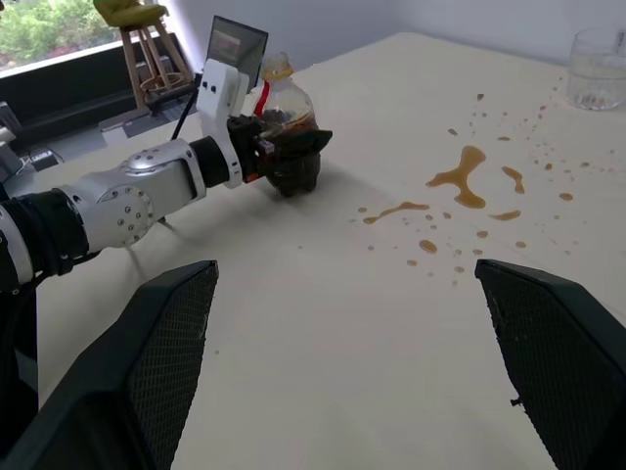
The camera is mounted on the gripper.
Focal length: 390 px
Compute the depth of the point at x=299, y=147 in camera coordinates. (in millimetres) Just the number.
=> 400
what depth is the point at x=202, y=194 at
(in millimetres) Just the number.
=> 369
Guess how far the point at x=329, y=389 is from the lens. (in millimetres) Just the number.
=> 270
